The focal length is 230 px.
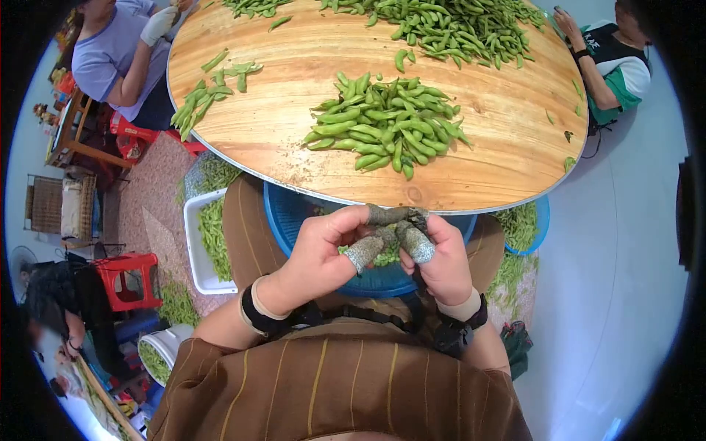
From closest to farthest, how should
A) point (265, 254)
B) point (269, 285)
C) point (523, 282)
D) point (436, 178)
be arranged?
point (269, 285) → point (436, 178) → point (265, 254) → point (523, 282)

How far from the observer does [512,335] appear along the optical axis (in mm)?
938

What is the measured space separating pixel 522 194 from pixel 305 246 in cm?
31.2

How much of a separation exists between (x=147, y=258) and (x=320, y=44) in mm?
1527

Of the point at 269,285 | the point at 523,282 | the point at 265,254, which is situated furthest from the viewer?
the point at 523,282

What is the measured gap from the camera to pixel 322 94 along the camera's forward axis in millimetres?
281

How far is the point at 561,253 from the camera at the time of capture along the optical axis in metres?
0.765

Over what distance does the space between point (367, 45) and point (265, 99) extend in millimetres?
181

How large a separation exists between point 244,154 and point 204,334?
26.1 cm

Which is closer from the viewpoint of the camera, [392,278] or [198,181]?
[392,278]

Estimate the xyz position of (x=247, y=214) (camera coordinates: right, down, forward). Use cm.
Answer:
(-19.1, 0.1, 39.3)

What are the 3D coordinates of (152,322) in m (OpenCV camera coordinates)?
(-1.332, 0.730, 0.944)

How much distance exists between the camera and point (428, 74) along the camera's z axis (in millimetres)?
280

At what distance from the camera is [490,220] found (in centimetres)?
39.8

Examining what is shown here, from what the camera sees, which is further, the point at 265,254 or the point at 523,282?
the point at 523,282

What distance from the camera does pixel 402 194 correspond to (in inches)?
10.59

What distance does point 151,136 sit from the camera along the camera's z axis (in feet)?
3.443

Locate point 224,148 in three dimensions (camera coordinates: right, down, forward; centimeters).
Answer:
(-17.8, -9.4, 27.7)

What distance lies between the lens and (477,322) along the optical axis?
0.739 feet

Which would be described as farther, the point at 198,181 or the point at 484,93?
the point at 198,181

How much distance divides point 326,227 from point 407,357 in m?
0.156

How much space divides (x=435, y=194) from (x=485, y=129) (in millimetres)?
138

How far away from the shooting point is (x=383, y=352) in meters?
0.194
